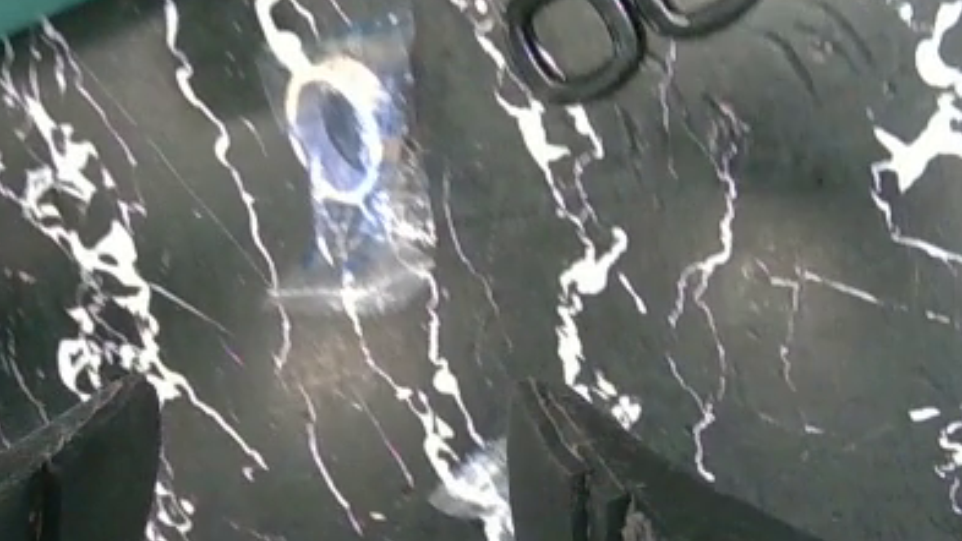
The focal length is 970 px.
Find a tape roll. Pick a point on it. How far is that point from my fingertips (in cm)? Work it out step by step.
Where the fingertips would meet: pixel (331, 394), depth ≈ 14.9 cm
Tape roll: pixel (341, 106), depth ≈ 26.2 cm
Forward = object depth - fingertip depth = 26.2 - 14.9 = 11.3 cm
Right of the fingertips ≈ -0.3 cm
Down from the fingertips ≈ -6.5 cm
Total distance = √(forward² + right² + down²) = √(11.3² + (-0.3)² + (-6.5)²) = 13.0 cm
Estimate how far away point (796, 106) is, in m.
0.220
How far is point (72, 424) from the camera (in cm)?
11.5
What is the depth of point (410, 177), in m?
0.269
